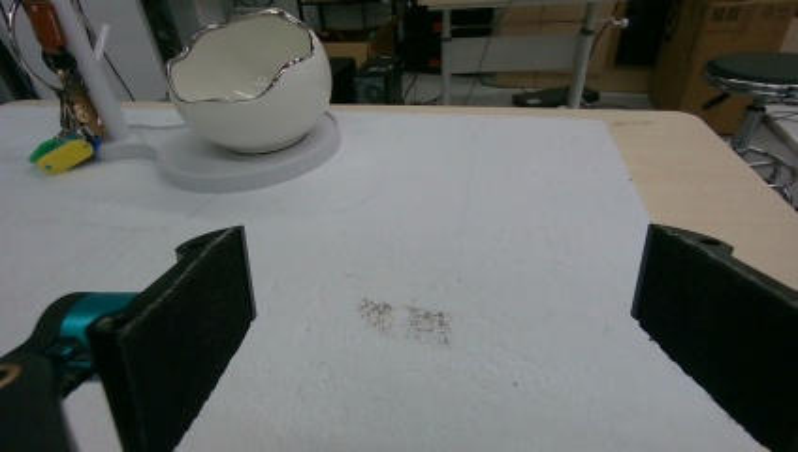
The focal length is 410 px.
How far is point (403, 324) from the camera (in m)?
0.21
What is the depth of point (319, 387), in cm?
18.6
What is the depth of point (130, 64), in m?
2.14
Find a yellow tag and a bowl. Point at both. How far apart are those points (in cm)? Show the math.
Yellow tag: at (74, 151), depth ≈ 38.0 cm
Bowl: at (247, 76), depth ≈ 39.4 cm
Difference across the image ≈ 17.5 cm
Depth difference = 39.4 − 38.0 = 1.4 cm
Straight-line distance = √(difference across the image² + depth difference²) = √(17.5² + 1.4²) = 17.6 cm
